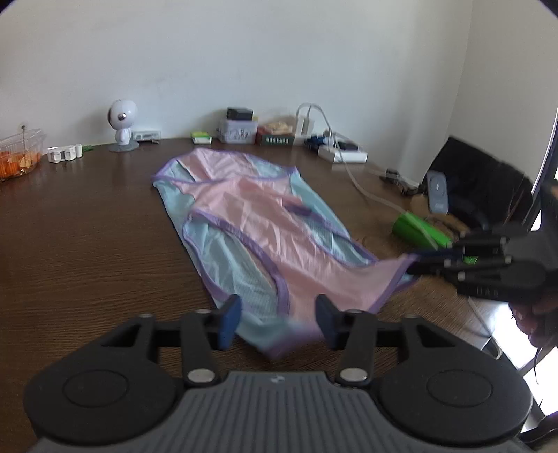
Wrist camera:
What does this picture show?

A black gripper reaches over a dark table where a pink and light blue garment is spread out, with another robot arm at the right and small devices along the far edge.

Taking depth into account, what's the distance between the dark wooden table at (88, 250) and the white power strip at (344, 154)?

It comes to 633 mm.

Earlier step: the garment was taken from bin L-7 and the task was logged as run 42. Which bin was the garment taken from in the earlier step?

The garment was taken from bin L-7.

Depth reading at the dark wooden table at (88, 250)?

The depth is 225 mm.

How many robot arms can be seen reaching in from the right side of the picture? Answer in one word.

One

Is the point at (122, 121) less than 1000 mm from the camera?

yes

